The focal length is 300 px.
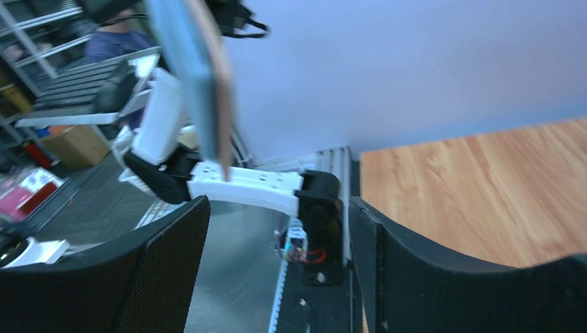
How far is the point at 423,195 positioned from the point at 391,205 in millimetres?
66

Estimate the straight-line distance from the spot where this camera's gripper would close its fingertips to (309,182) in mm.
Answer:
361

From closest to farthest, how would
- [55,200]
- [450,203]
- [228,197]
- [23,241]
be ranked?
[228,197]
[450,203]
[23,241]
[55,200]

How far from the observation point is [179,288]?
0.11 m

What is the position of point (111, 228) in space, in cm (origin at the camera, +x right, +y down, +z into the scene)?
(-146.9, 52.1, 241.7)

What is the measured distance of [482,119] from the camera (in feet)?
2.29

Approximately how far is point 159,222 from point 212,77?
0.187 feet

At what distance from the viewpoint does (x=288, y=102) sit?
2.496ft

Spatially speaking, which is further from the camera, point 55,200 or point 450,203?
point 55,200

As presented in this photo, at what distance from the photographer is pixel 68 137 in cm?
342.6

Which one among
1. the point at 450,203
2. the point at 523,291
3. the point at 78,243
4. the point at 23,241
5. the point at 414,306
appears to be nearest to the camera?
the point at 523,291

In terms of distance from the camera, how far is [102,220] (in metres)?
2.58

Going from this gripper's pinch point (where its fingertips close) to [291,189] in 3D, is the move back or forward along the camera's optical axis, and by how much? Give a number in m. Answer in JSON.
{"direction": "forward", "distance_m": 0.341}

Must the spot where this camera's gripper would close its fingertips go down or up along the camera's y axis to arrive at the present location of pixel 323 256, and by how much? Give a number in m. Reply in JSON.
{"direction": "down", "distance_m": 0.146}

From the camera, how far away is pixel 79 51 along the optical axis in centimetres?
378.9

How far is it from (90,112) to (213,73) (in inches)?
21.58

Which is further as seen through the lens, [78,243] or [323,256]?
[78,243]

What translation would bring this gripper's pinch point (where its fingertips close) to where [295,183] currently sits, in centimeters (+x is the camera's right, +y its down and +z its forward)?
(1.3, 1.2, 35.2)

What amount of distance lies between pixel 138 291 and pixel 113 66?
2.122 feet

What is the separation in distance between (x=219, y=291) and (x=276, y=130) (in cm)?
42.9

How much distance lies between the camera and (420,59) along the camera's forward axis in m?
0.65

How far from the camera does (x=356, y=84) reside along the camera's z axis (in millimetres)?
704

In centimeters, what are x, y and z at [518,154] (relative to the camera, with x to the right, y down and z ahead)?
(46.3, -2.1, 59.9)

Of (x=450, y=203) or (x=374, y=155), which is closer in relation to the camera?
(x=450, y=203)

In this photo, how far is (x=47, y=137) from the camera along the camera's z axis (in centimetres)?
355.4

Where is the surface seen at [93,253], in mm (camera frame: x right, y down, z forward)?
(-52, 24, 78)

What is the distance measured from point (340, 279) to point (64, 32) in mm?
4656
